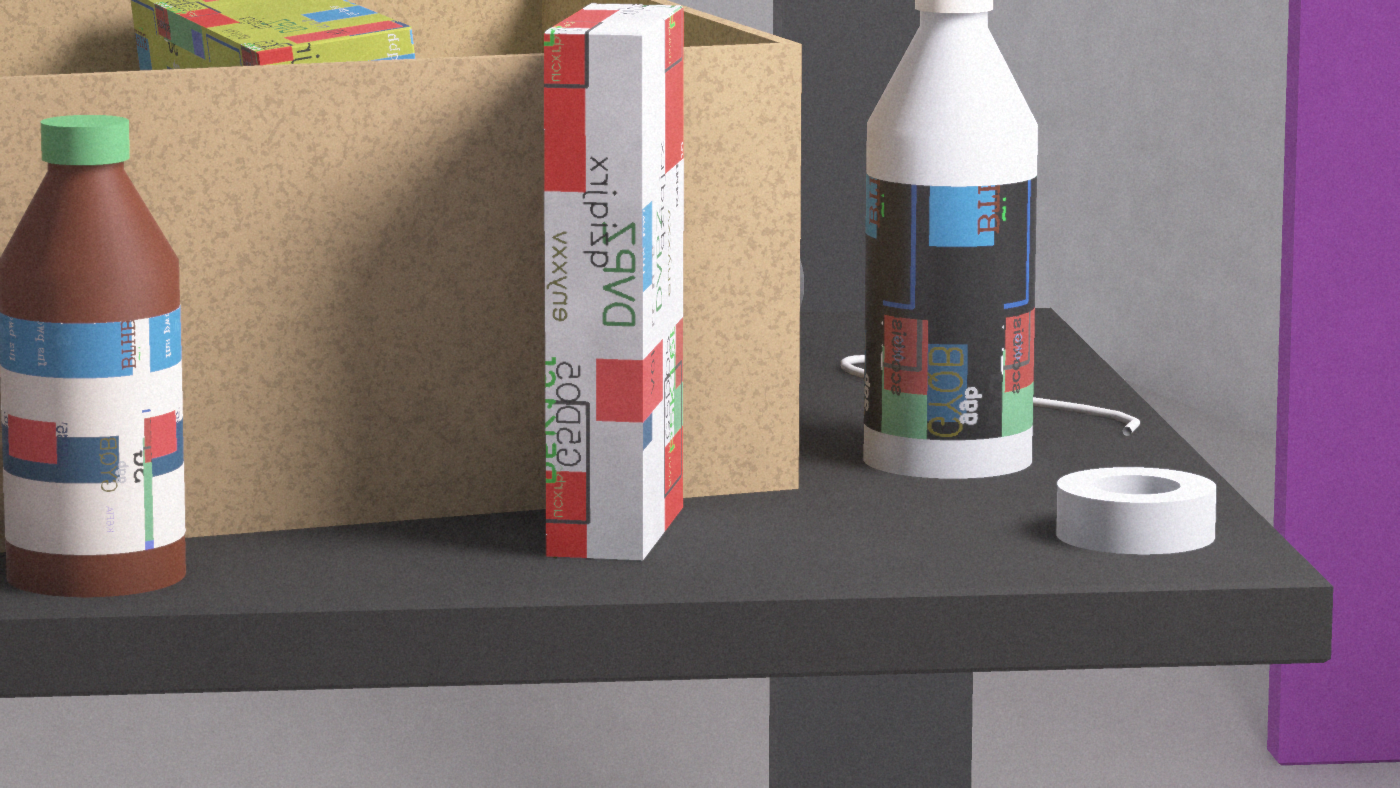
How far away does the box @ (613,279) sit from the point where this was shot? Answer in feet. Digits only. 5.1
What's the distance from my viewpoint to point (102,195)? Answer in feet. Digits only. 5.0
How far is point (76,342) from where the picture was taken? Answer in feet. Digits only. 4.9
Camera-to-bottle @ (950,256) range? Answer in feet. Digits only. 5.5
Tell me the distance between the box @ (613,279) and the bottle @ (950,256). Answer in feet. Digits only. 0.6
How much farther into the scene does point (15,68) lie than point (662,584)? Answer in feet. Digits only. 1.0
